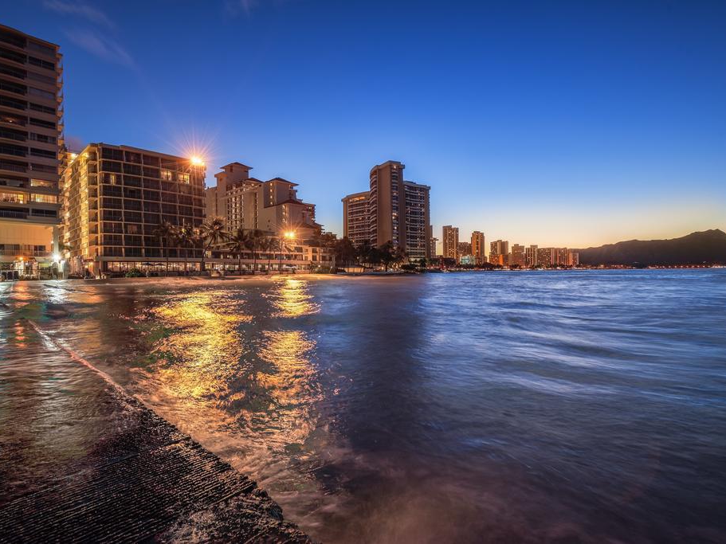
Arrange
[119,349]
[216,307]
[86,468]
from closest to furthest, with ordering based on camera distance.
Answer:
[86,468] → [119,349] → [216,307]

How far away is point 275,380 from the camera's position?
6.35 meters

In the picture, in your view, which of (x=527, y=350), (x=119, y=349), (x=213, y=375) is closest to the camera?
(x=213, y=375)

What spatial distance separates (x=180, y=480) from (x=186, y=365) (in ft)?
16.1

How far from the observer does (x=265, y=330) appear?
12110mm

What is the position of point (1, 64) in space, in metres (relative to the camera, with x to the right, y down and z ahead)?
(-71.04, -40.81, 67.12)

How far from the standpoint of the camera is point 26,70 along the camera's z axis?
2755 inches

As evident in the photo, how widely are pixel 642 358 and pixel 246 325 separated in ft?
40.3

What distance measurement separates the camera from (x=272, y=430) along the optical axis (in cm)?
419

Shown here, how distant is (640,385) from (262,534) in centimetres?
753

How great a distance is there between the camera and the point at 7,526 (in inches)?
84.7

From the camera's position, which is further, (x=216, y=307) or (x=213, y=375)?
(x=216, y=307)

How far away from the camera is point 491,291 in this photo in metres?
44.4

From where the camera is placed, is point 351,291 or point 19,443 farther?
point 351,291

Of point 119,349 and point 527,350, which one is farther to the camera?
point 527,350

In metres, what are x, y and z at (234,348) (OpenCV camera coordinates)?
(-3.32, 1.98, 8.95)

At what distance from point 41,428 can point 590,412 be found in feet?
23.2

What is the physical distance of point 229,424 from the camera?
4289mm

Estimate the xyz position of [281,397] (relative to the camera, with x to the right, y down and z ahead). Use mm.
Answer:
(-1267, 1953, 5389)

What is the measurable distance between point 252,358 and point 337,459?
4.87 metres

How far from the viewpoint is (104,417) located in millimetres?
3947

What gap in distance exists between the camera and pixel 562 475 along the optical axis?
11.7 feet

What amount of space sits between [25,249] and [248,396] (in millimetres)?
88866
